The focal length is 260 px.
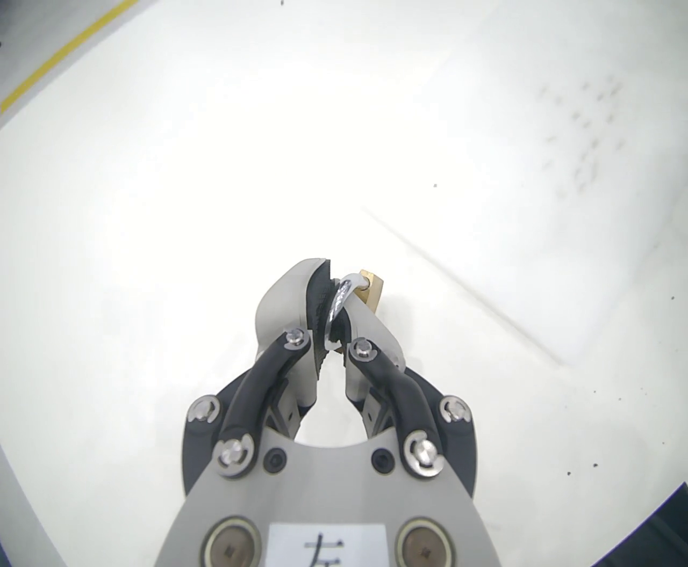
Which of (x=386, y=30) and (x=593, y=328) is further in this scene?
(x=386, y=30)

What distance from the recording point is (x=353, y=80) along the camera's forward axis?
0.621ft

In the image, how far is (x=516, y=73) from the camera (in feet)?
0.594

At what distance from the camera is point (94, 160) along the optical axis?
199 mm

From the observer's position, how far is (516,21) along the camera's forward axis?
0.185 metres

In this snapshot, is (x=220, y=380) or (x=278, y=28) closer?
(x=220, y=380)

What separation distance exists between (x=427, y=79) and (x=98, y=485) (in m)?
0.396

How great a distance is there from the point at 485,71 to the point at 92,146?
0.322 metres

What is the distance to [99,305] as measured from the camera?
18.7 centimetres

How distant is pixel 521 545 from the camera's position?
156 millimetres

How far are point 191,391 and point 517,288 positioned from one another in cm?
23.6

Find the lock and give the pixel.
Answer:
(373, 290)

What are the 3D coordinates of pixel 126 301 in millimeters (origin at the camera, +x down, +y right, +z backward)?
(13, -156, -186)

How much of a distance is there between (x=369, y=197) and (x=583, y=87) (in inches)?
7.60

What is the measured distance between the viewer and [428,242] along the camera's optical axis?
0.175 meters

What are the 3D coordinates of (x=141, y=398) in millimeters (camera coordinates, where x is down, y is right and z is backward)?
(83, -140, -179)

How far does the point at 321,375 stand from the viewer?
172 millimetres
